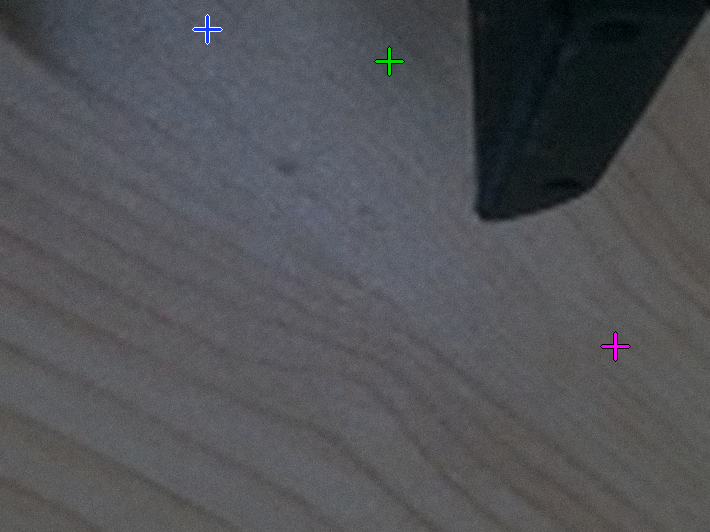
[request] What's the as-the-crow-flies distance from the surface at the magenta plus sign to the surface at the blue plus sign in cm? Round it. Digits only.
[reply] 6
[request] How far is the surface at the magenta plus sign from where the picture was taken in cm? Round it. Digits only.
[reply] 13
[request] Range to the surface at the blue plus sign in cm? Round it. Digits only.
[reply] 11
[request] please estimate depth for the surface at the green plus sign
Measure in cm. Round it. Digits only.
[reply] 11
